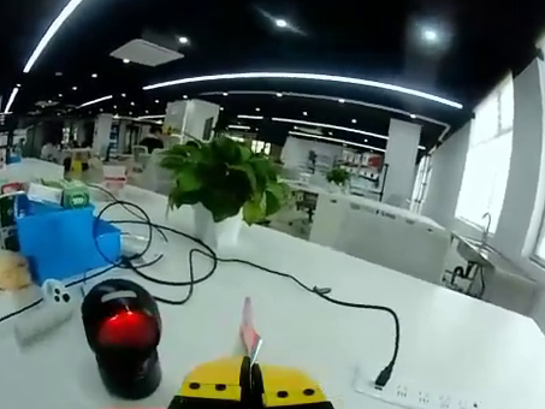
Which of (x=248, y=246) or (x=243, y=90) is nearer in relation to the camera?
(x=248, y=246)

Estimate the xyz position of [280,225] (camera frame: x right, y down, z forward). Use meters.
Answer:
(0.138, 0.342, 4.137)

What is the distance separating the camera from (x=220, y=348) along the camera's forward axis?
0.327 meters

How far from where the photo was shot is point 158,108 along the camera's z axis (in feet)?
18.158

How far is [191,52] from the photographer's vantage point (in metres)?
3.467

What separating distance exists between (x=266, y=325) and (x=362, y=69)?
383.0cm

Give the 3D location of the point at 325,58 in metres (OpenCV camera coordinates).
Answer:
(0.769, -2.138, 3.203)

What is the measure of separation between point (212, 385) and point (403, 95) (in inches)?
194.40

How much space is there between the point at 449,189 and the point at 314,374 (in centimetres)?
471.2

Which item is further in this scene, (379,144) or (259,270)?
(379,144)

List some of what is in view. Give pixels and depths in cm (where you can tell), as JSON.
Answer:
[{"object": "leafy green potted plant", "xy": [225, 185], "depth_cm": 61.3}, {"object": "white power strip", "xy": [427, 398], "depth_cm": 25.1}, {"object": "blue plastic bin", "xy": [65, 243], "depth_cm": 35.1}, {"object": "thin flat sheet packet", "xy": [248, 332]}, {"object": "black dome-shaped barcode scanner", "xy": [124, 337], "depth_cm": 19.0}]

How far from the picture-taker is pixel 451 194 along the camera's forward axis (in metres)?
3.596

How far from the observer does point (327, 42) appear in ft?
9.094

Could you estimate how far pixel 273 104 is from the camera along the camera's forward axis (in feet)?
17.929

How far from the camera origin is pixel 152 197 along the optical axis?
3.840 feet

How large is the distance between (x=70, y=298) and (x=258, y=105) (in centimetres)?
578.6

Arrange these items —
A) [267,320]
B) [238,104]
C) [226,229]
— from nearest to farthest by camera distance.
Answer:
[267,320] < [226,229] < [238,104]

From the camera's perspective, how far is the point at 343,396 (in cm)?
26.4
